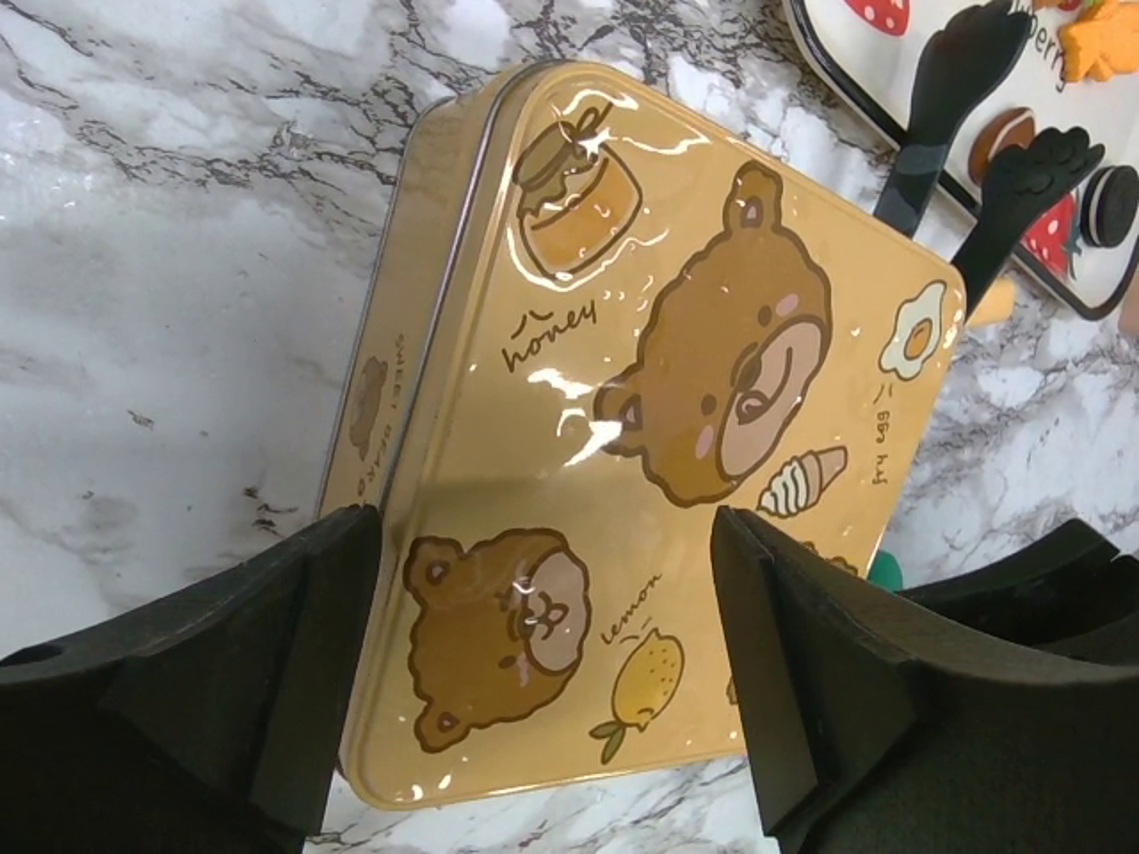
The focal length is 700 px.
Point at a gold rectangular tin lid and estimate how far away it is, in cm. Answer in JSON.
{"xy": [689, 333], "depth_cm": 17.8}
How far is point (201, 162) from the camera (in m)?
0.169
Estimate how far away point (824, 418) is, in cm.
21.5
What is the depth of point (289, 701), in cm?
10.3
